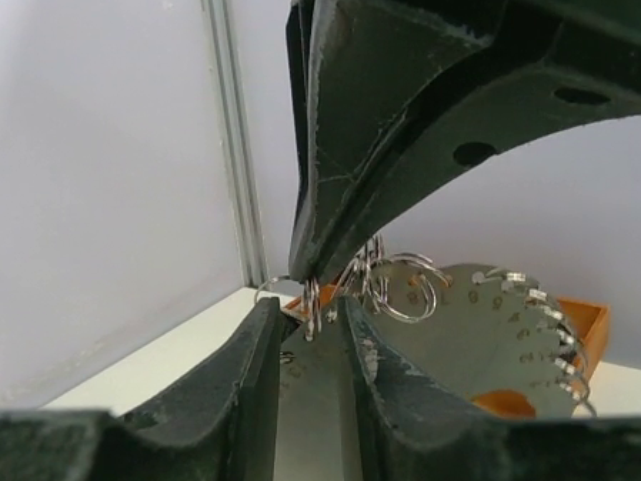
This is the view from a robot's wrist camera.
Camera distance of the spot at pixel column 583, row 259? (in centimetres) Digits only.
65.5
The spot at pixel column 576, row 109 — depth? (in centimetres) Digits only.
8.2
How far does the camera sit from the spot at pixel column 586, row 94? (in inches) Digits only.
3.0
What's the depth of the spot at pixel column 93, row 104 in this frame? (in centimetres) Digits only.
68.2
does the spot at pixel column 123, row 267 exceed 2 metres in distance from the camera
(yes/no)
no
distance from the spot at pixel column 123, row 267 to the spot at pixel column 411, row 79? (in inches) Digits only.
28.5
